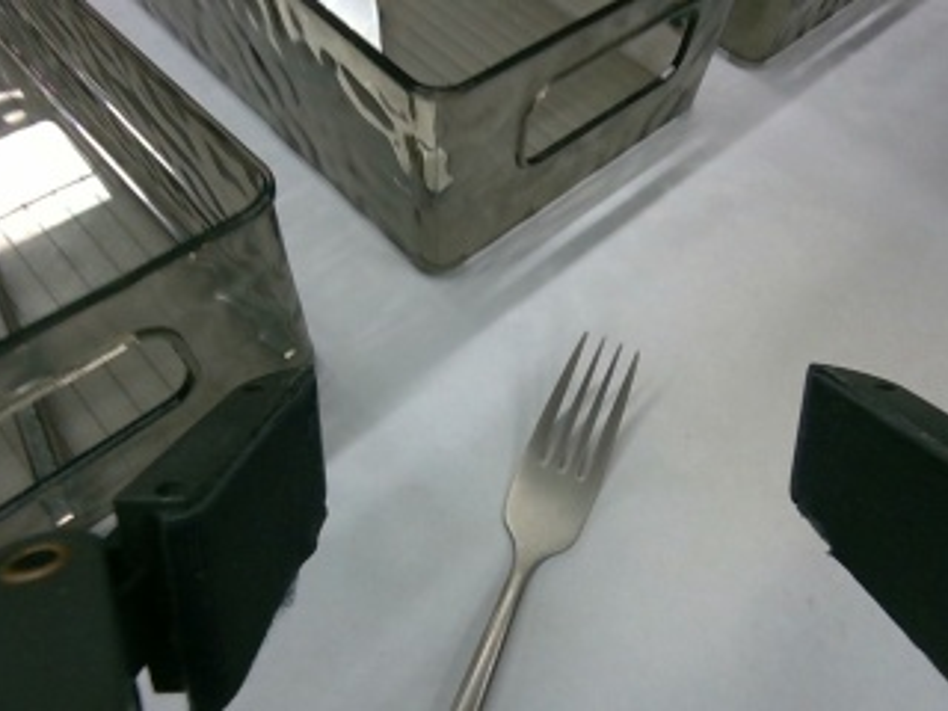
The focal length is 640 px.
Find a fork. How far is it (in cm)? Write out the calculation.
Pixel: (555, 490)
Endpoints: (504, 514), (572, 542)
Size in pixels = √((572 - 504)² + (542 - 514)²) = 74 px
Actual size ≈ 2.1 cm
Distance from the camera = focal length × actual size / size in pixels = 640 × 2.1 / 74 = 18.2 cm
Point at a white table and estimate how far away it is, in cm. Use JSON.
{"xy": [842, 223], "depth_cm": 25.0}
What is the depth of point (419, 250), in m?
0.21
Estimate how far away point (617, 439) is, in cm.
19.6
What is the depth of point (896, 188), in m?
0.26
